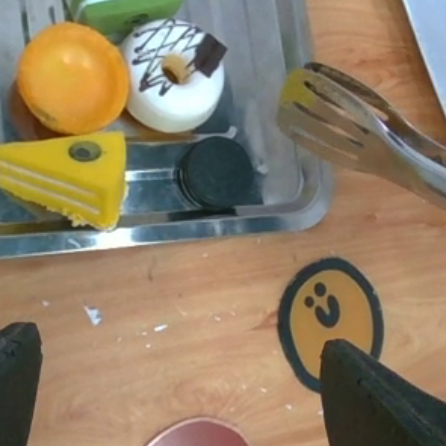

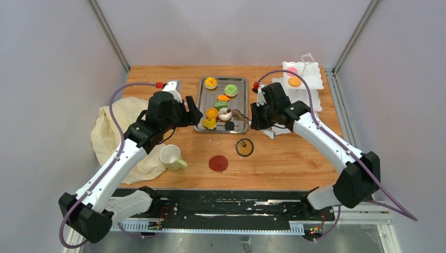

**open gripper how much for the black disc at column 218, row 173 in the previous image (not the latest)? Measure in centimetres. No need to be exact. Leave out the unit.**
5

